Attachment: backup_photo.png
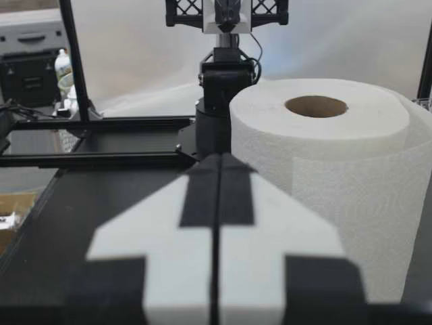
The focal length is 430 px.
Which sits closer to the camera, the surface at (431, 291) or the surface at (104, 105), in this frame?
The surface at (431, 291) is nearer.
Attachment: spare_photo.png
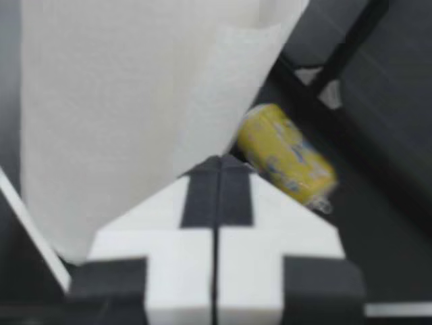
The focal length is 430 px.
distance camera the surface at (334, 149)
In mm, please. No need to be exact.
About 604 millimetres from the camera.
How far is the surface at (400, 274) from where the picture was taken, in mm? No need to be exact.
The surface at (400, 274) sits about 496 millimetres away.
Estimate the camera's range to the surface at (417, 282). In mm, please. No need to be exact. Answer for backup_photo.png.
The surface at (417, 282) sits about 530 millimetres away.
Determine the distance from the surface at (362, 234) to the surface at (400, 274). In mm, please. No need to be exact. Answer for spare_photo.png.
I'd say 61 millimetres.
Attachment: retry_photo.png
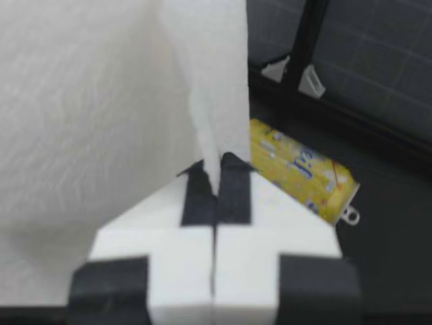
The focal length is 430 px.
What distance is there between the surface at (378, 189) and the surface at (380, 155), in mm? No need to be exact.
60 millimetres or so.
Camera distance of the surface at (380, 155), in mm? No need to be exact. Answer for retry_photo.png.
Estimated at 507 millimetres.
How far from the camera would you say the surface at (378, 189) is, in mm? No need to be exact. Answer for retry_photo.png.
About 464 millimetres.
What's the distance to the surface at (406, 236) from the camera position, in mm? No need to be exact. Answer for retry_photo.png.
I'd say 421 millimetres.
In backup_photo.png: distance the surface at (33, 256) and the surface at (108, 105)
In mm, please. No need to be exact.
I get 580 millimetres.
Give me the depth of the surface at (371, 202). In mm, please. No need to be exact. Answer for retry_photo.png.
Close to 449 millimetres.
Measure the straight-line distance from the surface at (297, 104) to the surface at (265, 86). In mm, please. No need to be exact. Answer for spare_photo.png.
That's roughly 54 millimetres.
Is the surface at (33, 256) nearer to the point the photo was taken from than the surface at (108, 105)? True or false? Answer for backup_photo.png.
true
